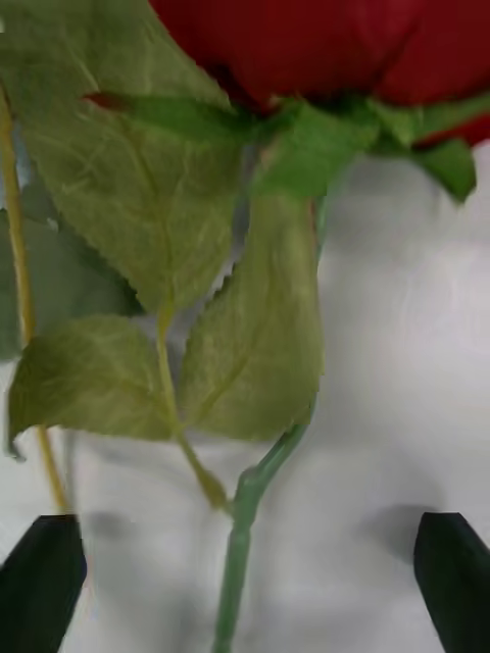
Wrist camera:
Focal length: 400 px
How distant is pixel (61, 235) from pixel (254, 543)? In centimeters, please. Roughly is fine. 9 centimeters
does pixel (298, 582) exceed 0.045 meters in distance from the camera yes
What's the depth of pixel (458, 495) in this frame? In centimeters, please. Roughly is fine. 10 centimeters
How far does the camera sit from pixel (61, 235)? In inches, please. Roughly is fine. 4 inches
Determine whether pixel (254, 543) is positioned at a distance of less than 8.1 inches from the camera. yes
